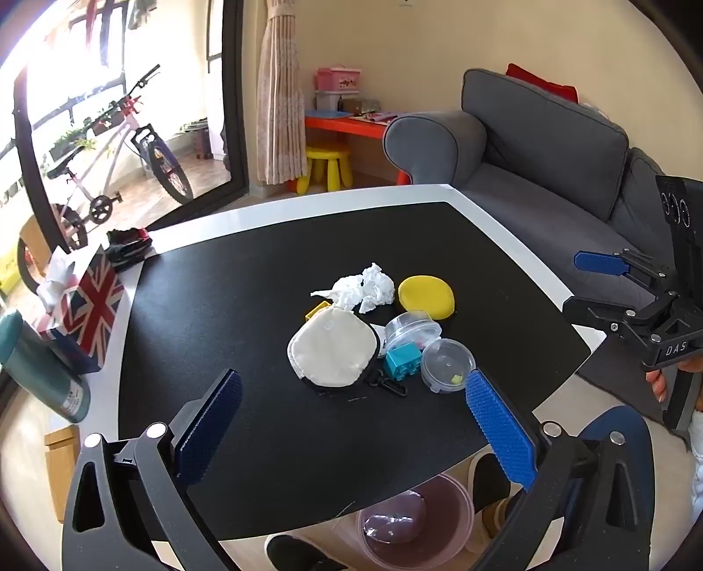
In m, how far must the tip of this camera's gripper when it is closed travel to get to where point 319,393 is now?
0.141

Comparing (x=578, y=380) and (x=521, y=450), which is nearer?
(x=521, y=450)

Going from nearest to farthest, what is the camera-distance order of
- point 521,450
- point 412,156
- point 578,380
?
point 521,450 < point 412,156 < point 578,380

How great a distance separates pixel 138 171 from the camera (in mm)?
1358

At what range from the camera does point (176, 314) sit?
0.306 metres

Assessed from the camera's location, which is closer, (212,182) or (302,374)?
(302,374)

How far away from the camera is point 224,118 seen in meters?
1.062

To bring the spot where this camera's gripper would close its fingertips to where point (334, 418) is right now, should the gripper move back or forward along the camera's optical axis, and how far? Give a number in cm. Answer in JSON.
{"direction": "forward", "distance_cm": 10.7}

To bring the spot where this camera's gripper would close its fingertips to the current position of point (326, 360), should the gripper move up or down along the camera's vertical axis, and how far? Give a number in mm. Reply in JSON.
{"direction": "down", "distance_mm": 25}

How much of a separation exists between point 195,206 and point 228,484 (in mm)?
1440

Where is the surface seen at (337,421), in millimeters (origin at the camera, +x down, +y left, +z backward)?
(115, 16, -236)

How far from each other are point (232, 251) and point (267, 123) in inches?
40.95

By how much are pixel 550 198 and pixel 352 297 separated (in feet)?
3.157

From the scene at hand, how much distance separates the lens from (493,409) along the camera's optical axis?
0.278 feet

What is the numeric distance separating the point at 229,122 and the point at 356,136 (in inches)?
31.12

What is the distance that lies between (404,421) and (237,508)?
179 millimetres

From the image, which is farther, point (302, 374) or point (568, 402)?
point (568, 402)

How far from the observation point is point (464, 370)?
25.7 cm

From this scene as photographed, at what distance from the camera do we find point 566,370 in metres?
0.277

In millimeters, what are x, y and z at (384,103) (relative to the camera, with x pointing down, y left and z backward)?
(-1165, -178, -1300)

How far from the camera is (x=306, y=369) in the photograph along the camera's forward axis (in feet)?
0.815

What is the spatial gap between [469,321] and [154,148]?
169.3 cm

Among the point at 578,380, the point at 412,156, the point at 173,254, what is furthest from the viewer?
the point at 578,380

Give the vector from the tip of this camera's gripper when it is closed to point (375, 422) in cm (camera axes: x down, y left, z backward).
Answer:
(8.2, -1.9, -10.7)

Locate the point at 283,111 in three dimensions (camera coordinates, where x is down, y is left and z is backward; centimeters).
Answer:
(-89.1, 33.9, -103.1)

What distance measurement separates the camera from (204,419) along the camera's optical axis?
0.073 meters

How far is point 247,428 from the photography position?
0.724 feet
